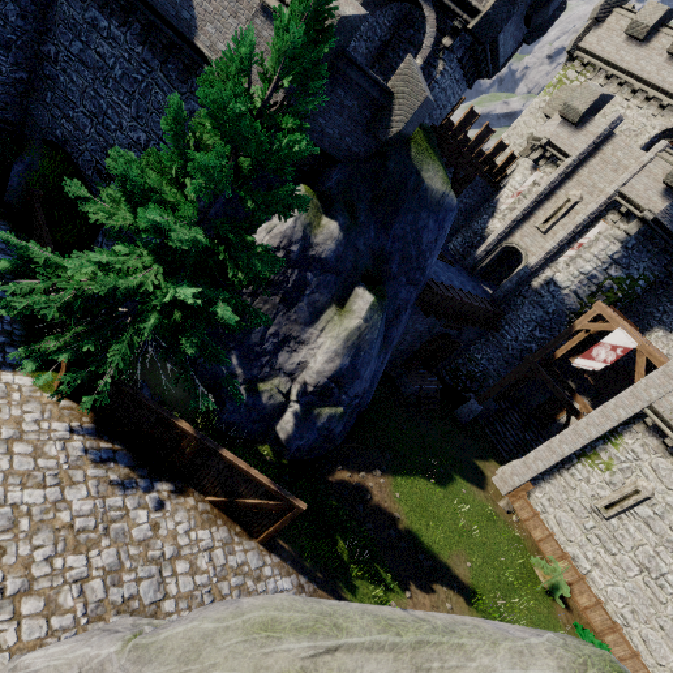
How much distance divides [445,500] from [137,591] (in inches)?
554

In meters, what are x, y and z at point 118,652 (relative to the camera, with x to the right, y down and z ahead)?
(-2.20, 3.15, 4.33)

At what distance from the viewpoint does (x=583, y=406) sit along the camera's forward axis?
23444mm

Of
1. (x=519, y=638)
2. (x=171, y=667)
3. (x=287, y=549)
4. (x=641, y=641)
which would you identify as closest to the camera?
(x=519, y=638)

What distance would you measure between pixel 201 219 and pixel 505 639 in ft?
27.8

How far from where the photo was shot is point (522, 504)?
867 inches

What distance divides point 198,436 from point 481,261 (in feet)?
72.5

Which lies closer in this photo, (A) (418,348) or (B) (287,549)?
(B) (287,549)

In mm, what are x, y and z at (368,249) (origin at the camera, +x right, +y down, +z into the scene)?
(1092, -3047, 14346)

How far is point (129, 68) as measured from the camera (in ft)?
44.9

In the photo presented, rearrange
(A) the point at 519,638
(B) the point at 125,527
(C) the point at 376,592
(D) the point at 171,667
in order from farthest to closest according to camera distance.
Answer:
(C) the point at 376,592 > (B) the point at 125,527 > (D) the point at 171,667 > (A) the point at 519,638

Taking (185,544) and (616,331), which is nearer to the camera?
(185,544)

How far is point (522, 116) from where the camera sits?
29538 millimetres

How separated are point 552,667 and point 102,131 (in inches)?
729

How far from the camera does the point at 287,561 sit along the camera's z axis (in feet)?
37.4

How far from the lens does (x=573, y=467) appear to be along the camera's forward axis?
20.7 meters

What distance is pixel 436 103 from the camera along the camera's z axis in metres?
16.0

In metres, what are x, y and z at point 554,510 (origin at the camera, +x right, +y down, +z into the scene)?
(10.65, 8.43, 21.16)

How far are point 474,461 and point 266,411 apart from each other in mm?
13604

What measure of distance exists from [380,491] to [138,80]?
681 inches

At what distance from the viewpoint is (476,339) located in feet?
86.5

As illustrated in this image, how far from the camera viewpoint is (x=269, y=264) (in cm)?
875
